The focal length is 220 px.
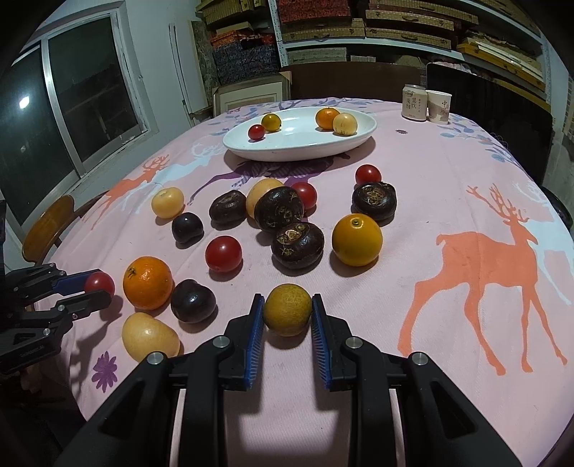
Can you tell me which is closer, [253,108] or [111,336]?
[111,336]

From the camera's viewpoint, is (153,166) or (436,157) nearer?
(436,157)

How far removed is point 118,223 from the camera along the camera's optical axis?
0.267 meters

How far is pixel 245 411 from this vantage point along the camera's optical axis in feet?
0.319

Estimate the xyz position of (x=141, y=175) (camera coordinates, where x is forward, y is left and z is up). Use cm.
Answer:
(37.5, 31.1, 14.8)

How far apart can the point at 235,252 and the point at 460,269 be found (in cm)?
18.1

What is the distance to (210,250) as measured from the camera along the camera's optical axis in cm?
16.4

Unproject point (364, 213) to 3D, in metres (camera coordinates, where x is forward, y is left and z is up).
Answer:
(0.189, -0.068, 0.028)

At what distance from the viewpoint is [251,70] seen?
4.178 ft

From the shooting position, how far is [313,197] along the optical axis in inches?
8.07

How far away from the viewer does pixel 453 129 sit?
36.2 centimetres

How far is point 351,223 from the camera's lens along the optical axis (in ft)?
0.472

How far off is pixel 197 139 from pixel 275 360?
519 mm

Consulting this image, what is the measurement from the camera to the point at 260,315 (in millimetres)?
110

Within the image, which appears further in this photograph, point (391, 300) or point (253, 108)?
point (253, 108)

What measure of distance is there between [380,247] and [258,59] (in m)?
1.741

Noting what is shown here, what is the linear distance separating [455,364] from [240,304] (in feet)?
0.503

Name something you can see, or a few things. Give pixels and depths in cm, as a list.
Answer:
- yellow fruit (288, 314): 11.1 cm
